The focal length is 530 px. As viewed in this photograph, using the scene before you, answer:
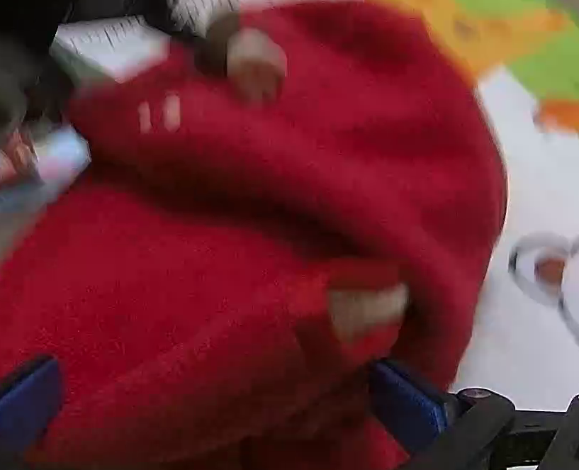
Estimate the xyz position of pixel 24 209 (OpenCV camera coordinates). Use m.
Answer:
(-0.176, -0.018, 0.322)

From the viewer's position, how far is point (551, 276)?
0.314 metres

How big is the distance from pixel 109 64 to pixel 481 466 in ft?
1.739

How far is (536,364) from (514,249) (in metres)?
0.098

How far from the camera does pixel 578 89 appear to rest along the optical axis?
2.012 ft

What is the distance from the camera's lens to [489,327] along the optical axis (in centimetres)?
27.4

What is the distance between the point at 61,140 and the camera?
1.293ft

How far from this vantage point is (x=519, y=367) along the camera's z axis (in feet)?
0.830

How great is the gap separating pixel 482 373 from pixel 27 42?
26.5cm

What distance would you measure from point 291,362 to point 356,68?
0.534 feet

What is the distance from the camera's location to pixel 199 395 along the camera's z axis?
0.390 feet

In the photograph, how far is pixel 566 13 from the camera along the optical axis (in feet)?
2.230

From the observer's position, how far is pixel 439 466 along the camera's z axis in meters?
0.070

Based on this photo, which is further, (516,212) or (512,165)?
(512,165)

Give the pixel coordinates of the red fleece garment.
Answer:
(262, 212)

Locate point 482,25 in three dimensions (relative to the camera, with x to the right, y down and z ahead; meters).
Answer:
(0.274, -0.285, 0.657)
